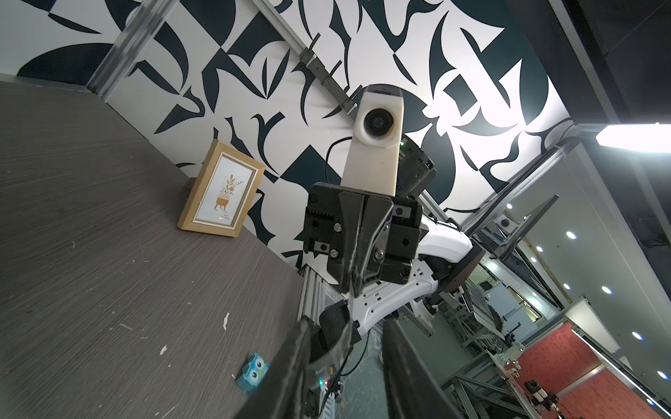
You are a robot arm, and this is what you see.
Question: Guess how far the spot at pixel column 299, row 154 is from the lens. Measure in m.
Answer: 0.739

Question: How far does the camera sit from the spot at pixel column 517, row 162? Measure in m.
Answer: 0.749

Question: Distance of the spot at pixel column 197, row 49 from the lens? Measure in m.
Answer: 0.648

